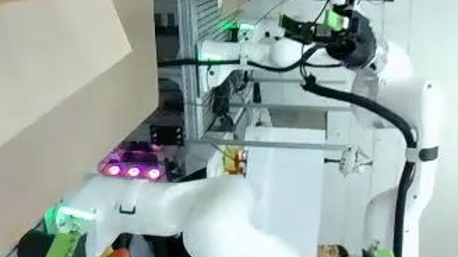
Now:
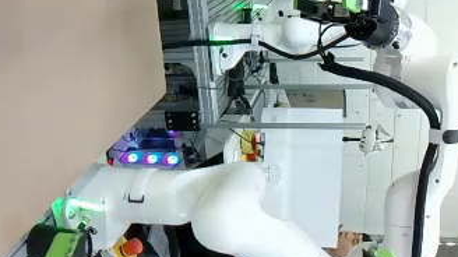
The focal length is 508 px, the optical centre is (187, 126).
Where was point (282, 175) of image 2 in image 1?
[264, 192]
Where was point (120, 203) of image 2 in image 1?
[112, 212]
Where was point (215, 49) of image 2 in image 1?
[203, 66]
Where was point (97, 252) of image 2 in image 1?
out of view
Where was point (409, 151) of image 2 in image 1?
[387, 172]
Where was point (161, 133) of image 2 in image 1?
[143, 147]
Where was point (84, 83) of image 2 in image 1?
[85, 92]
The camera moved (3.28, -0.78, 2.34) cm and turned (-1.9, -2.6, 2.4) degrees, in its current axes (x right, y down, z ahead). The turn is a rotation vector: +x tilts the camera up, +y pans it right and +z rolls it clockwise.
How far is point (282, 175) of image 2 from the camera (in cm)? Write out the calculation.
Match in image 1: (264, 192)
Lens distortion: small
Corrected for the turn = (264, 192) rotated by (1.9, 2.6, -2.4) degrees = (290, 172)
Parallax in x = 290 - 282 = 8 px, too small to triangulate
Depth by eye ≈ 217.3 cm
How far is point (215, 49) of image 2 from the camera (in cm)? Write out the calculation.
Match in image 1: (203, 66)
Lens distortion: small
Corrected for the turn = (203, 66) rotated by (1.9, 2.6, -2.4) degrees = (223, 48)
Parallax in x = 223 - 215 = 8 px, too small to triangulate
Depth by eye ≈ 194.7 cm
